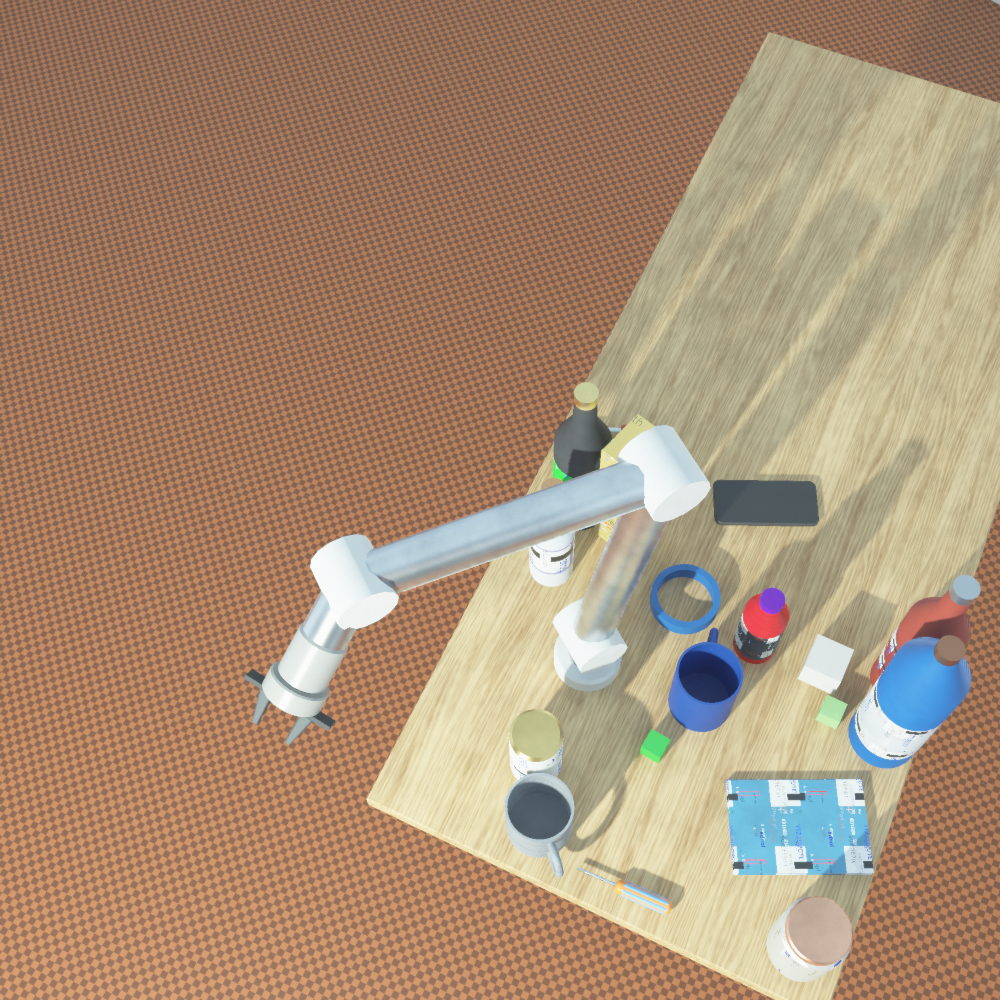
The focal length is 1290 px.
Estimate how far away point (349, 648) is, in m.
2.720
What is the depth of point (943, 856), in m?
2.493
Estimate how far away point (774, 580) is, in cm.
177.6
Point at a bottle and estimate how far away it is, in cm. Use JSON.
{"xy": [761, 626], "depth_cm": 162.1}
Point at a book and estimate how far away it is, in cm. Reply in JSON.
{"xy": [798, 827], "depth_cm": 160.9}
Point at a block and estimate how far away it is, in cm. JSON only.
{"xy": [654, 746], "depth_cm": 164.4}
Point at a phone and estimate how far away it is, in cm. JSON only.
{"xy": [765, 503], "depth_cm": 182.2}
